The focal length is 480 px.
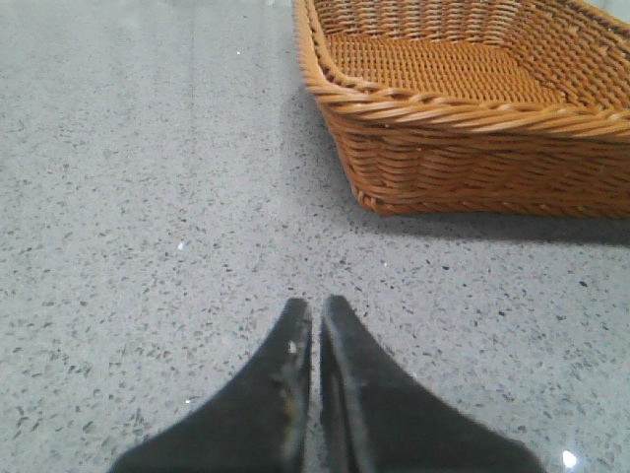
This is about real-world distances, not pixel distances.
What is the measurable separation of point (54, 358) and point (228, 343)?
5.4cm

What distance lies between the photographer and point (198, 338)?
166 millimetres

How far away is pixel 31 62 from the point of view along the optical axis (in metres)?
0.357

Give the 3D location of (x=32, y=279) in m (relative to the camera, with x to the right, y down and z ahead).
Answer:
(-0.105, 0.023, 0.182)

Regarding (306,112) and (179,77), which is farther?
(179,77)

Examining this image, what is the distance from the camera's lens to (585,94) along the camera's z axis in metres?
0.348

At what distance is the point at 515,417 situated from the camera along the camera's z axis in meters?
0.153

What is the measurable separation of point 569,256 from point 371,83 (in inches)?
4.91

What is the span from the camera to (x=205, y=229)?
217mm

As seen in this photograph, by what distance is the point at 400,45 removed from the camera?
443mm

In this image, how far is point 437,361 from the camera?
0.553 feet

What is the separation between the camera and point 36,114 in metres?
0.291

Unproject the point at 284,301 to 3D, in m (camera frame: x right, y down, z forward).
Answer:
(-0.012, 0.032, 0.185)

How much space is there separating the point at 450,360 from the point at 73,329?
129 mm

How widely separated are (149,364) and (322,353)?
8.3 cm

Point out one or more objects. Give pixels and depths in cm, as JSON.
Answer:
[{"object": "brown wicker basket", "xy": [472, 148], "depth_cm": 19.4}]

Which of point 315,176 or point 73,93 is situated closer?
point 315,176

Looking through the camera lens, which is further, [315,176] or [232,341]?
[315,176]
